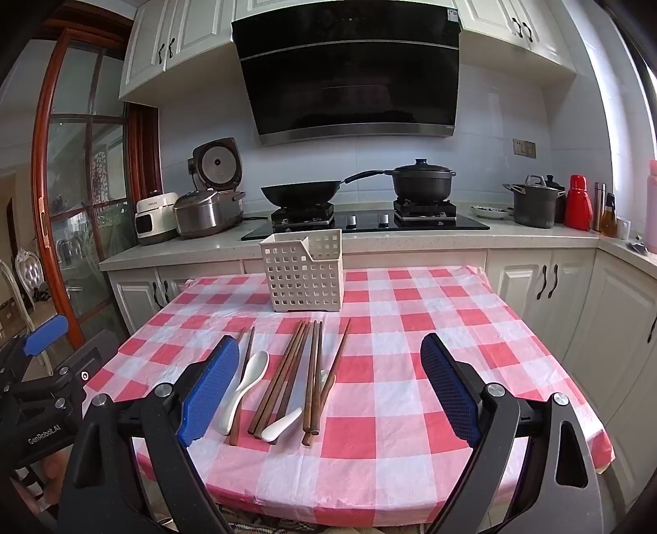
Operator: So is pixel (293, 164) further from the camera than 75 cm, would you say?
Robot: yes
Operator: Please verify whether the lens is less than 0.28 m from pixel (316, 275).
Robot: no
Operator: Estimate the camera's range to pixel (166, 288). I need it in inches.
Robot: ~32.0 in
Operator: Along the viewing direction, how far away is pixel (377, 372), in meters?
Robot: ~0.326 m
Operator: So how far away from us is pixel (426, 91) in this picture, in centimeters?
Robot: ~81.6 cm
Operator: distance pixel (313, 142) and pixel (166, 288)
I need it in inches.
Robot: ~36.5 in
